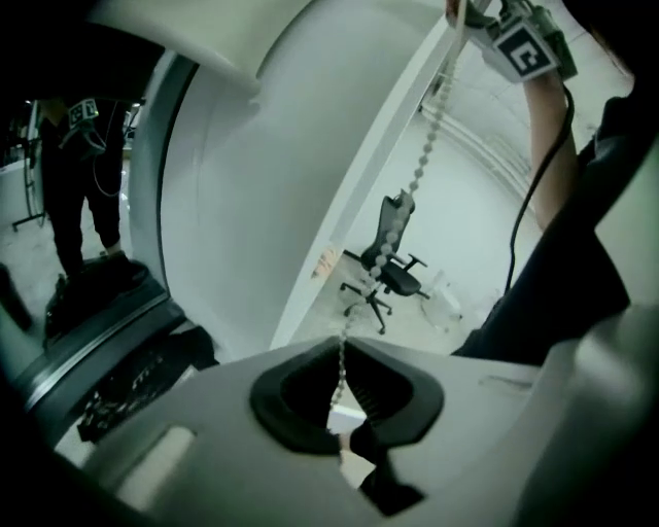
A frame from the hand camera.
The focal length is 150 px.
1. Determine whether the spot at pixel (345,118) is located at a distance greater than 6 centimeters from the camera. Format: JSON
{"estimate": true}
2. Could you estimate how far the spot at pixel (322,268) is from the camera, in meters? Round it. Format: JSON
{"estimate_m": 0.85}
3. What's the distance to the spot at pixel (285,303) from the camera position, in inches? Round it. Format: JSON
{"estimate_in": 9}
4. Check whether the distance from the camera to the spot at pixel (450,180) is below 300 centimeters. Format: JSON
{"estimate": true}
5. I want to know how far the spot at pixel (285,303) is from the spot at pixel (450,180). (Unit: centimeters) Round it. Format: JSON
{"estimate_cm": 287}
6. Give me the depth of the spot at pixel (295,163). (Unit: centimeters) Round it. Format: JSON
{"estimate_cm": 15}
